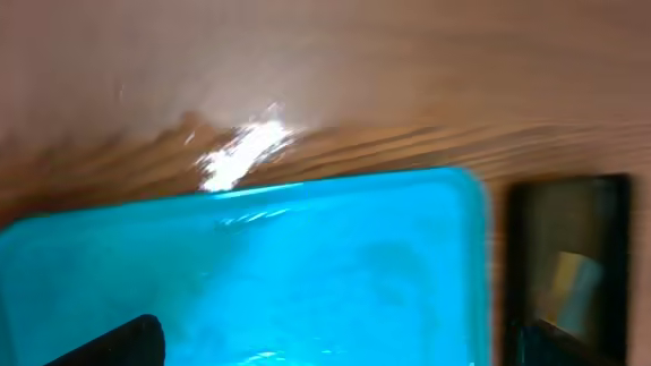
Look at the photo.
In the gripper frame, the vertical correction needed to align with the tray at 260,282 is 4.7 inches down.
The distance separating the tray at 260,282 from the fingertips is 8.7 inches.
